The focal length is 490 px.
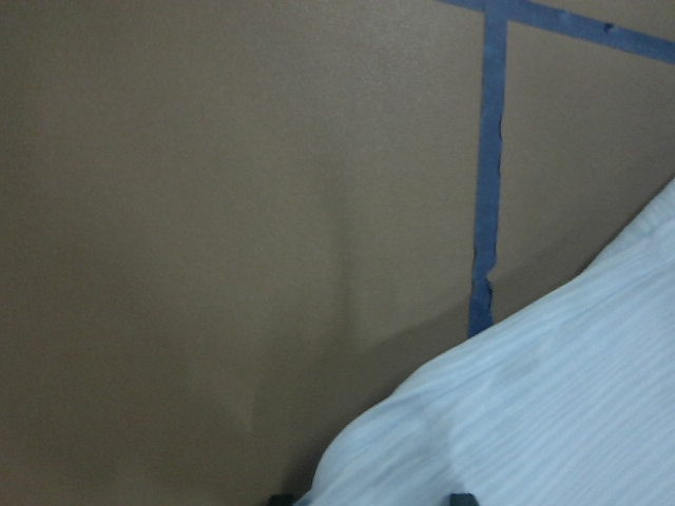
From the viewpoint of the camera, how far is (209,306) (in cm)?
14.8

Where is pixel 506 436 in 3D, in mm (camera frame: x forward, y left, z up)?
(166, -57, -61)

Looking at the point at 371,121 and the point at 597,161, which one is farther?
the point at 597,161

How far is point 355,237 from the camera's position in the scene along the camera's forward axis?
163mm

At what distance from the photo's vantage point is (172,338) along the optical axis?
145 millimetres

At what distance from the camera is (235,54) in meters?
0.156

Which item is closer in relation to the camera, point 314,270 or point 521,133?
point 314,270

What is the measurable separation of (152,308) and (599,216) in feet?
0.544

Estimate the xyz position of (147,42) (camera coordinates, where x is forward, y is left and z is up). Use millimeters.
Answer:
(149, 58, 65)

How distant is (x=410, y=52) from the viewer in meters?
0.173

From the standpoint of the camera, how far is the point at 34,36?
14.0 centimetres

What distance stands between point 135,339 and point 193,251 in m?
0.030

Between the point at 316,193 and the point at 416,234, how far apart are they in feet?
0.122

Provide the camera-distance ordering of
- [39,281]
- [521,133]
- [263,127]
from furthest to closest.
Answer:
1. [521,133]
2. [263,127]
3. [39,281]

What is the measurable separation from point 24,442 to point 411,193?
138 millimetres

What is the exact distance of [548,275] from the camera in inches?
7.16

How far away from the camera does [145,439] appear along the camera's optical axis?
0.141m

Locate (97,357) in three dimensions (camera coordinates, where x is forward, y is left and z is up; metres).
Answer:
(0.139, 0.068, -0.029)

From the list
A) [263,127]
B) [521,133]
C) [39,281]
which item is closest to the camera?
[39,281]

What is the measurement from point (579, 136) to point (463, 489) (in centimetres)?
13.8

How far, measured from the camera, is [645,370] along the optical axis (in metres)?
0.186

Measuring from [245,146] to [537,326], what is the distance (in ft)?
0.382
